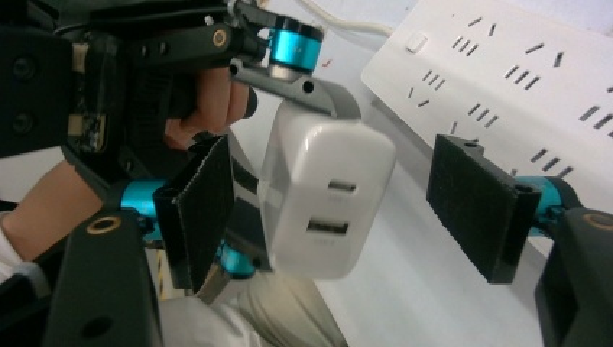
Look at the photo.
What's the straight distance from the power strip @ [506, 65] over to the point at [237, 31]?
0.145 metres.
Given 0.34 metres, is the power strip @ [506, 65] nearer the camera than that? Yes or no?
Yes.
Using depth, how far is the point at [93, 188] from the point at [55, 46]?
0.058 metres.
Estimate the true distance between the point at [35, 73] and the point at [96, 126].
0.026 metres.
